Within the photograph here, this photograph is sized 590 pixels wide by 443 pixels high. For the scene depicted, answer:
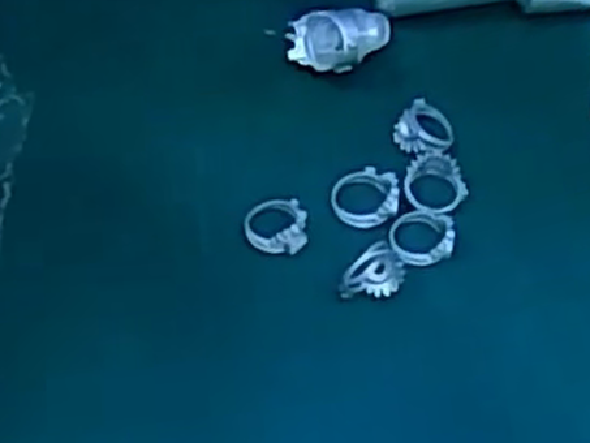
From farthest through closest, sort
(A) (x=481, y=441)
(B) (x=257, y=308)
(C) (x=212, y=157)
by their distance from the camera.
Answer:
1. (C) (x=212, y=157)
2. (B) (x=257, y=308)
3. (A) (x=481, y=441)

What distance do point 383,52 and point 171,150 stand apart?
91mm

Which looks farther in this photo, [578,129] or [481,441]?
[578,129]

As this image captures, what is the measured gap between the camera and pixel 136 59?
0.399m

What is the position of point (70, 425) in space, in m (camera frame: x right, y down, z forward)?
(-0.069, 0.063, 0.312)

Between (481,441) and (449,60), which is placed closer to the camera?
(481,441)

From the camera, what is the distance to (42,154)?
0.372 m

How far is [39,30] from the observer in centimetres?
40.4

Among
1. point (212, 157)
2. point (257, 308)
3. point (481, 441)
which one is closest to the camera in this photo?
point (481, 441)

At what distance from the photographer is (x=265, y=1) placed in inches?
16.22

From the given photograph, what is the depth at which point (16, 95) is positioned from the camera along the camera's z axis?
38.6cm

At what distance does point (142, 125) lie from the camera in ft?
1.256

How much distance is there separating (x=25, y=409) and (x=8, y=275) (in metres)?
0.050

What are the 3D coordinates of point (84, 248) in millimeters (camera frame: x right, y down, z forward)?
(-73, 9, 351)

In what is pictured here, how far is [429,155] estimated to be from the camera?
36.8 cm

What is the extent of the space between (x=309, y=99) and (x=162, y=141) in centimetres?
5.8

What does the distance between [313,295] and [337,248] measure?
2.0 cm

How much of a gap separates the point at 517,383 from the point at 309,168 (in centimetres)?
10.5

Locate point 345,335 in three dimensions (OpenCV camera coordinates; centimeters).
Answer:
(1.6, 3.7, 33.1)

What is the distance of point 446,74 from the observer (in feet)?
1.283

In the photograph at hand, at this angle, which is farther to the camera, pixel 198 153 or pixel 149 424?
pixel 198 153

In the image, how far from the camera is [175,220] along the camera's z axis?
14.10 inches

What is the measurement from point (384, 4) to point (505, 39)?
0.050 metres
